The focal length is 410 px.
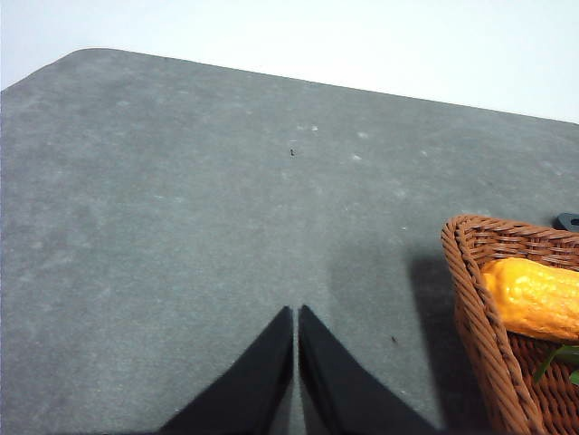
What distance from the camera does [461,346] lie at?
27.8cm

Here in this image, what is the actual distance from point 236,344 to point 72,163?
0.250m

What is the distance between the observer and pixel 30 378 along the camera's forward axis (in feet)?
0.695

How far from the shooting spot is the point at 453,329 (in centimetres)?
29.0

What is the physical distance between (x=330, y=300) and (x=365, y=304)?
2.6 cm

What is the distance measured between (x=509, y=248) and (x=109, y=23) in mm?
672

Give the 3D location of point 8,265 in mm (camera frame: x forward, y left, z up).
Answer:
(271, 192, -32)

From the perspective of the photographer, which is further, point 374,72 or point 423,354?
point 374,72

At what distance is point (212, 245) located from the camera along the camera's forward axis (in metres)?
0.321

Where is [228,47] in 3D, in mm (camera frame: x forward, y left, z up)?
(682, 120, 280)

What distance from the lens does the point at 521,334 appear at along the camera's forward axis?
10.88 inches

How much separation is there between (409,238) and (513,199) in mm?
175

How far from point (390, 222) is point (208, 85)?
1.226ft

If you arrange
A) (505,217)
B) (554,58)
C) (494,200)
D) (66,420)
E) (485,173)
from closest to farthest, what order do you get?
(66,420) < (505,217) < (494,200) < (485,173) < (554,58)

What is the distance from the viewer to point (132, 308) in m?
0.259

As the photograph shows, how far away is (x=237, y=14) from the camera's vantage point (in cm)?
65.4

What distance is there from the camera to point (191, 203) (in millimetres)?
361

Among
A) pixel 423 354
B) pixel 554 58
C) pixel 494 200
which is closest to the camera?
pixel 423 354

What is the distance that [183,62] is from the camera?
2.244 feet

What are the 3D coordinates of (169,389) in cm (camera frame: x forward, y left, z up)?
(22.1, 7.0, -9.2)

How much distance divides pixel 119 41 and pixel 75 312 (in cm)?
57.1

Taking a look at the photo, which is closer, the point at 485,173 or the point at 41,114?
the point at 41,114
